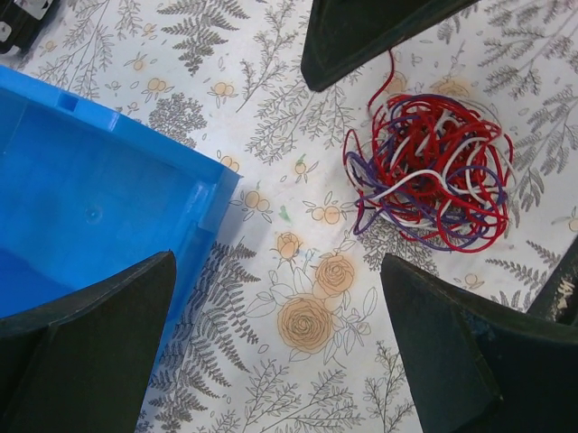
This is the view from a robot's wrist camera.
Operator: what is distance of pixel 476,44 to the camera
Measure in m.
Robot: The camera is 0.247 meters from pixel 476,44.
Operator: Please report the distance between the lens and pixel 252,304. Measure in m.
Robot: The depth is 0.262 meters.
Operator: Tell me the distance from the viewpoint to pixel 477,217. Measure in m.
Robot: The depth is 0.223 meters.
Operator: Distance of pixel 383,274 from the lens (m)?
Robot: The camera is 0.152 meters from pixel 383,274.
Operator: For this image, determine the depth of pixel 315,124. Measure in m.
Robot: Looks like 0.265 meters.
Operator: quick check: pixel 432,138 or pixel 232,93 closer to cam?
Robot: Should be pixel 432,138.
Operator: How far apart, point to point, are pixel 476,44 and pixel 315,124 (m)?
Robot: Straight line: 0.125 meters.
